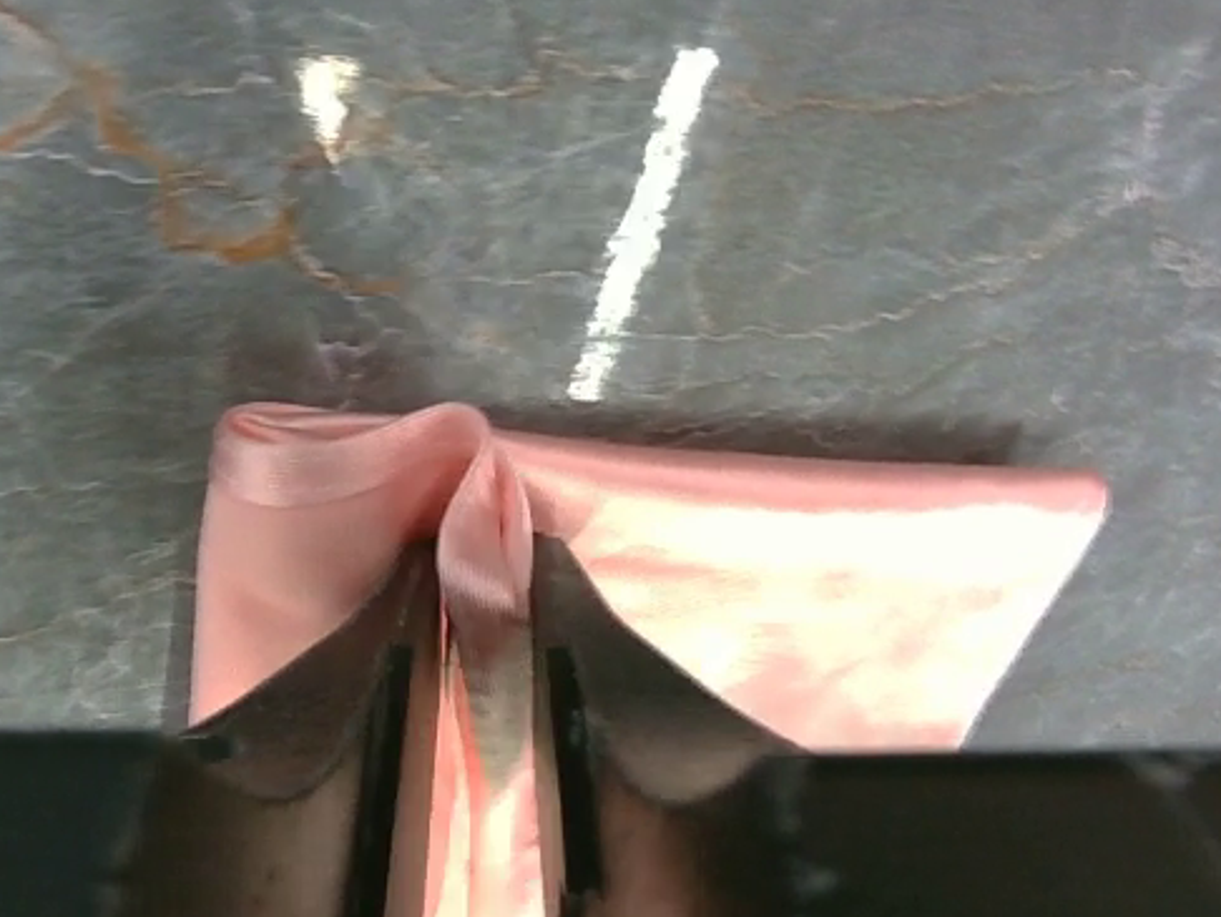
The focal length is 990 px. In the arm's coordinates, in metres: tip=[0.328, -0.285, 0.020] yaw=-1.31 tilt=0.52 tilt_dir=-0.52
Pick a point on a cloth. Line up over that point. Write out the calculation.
Cloth: at (857, 601)
Where the gripper would land: (482, 563)
Error right in the image ≈ 0.075 m
Error up in the image ≈ -0.029 m
Image right, in the arm's axes = (cos(yaw), sin(yaw)) = (cos(-1.31), sin(-1.31)) = (0.258, -0.966)
Image up, in the arm's axes = (-sin(yaw), cos(yaw)) = (0.966, 0.258)
Move = error right × image right + error up × image up = 0.075 × (0.258, -0.966) + (-0.029) × (0.966, 0.258) = (-0.009, -0.080) m
Target = tip + move = (0.328, -0.285) + (-0.009, -0.080) = (0.319, -0.365) m
Length of the move = √((-0.009)² + (-0.080)²) = 0.081 m
Lined up before moving (within 0.02 m)? 0.081 ≥ 0.02, so no
